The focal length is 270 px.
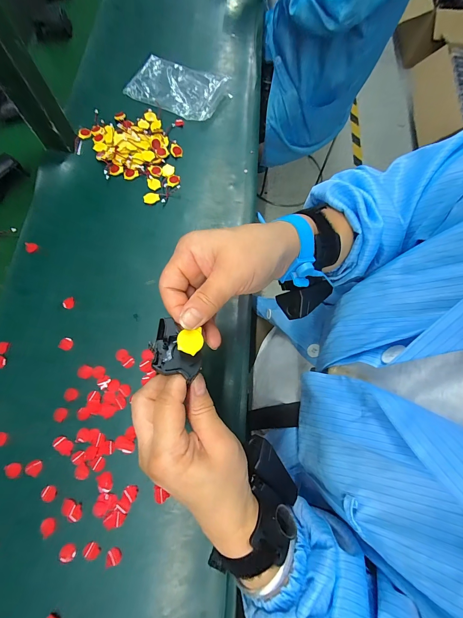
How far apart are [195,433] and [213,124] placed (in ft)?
1.74

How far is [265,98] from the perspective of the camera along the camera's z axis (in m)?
0.85

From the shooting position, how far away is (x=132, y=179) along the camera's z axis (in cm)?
45.7

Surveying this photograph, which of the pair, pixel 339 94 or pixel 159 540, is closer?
pixel 159 540

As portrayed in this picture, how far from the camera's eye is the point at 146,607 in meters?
0.28

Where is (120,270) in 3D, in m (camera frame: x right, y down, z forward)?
(-0.168, -0.057, 0.404)

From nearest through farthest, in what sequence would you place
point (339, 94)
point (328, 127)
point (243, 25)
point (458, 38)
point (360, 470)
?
point (360, 470)
point (243, 25)
point (339, 94)
point (328, 127)
point (458, 38)

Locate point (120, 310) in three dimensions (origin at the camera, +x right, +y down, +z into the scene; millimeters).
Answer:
(-159, 2, 383)

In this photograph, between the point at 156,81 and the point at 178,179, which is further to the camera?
the point at 156,81

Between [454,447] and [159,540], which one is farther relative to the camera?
[159,540]

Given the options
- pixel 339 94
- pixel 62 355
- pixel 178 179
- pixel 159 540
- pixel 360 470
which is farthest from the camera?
pixel 339 94

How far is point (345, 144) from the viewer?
1514mm

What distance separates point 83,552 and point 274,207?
138.2cm

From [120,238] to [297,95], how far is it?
80.1 cm

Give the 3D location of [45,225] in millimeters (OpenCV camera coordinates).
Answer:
(-295, -132, 421)

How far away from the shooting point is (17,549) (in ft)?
0.95

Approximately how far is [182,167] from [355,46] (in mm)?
624

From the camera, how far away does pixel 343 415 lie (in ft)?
0.74

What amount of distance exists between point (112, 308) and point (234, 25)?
27.32 inches

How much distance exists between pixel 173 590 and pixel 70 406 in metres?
0.23

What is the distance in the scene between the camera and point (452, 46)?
1349 millimetres

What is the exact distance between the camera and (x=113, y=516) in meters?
0.30

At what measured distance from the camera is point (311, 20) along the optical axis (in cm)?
62.8
